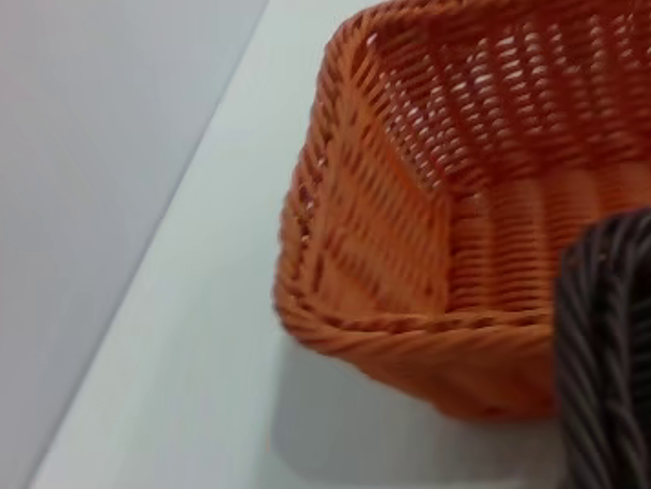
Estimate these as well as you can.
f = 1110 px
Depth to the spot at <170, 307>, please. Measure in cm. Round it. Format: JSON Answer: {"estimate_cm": 57}
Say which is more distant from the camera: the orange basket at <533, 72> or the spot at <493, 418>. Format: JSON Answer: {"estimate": "orange basket at <533, 72>"}
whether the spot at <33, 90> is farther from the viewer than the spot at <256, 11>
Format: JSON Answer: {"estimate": false}
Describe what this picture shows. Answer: An empty orange woven basket sits on a white surface beside a pale wall or panel, with part of a dark woven object at the right edge.
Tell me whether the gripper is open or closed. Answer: I can't tell, because no gripper fingers are clearly visible in the photo.
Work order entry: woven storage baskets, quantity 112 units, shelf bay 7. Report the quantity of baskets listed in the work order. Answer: The work order lists 112 units.
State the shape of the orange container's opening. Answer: It looks roughly rectangular with rounded corners, though part of it is out of view.
